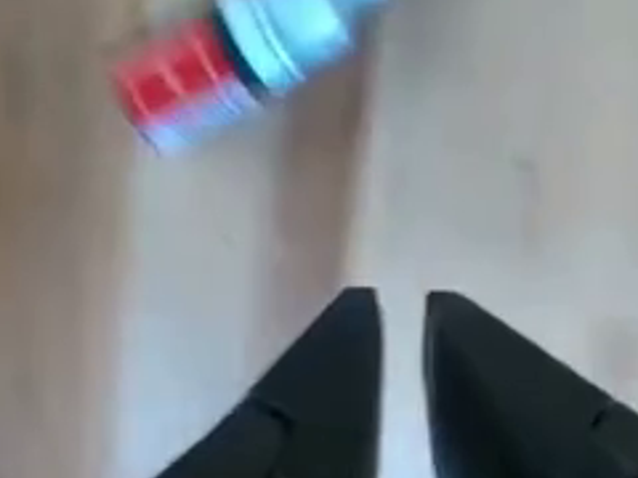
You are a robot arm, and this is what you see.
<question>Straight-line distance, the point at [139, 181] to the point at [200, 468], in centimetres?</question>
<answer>10.7 cm</answer>
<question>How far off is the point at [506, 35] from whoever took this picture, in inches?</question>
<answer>5.9 in</answer>
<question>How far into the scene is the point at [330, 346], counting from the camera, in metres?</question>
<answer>0.086 m</answer>
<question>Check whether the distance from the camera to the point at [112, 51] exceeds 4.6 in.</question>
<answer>yes</answer>
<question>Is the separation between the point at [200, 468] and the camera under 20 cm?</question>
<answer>yes</answer>
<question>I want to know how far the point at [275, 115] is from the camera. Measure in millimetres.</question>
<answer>157 mm</answer>
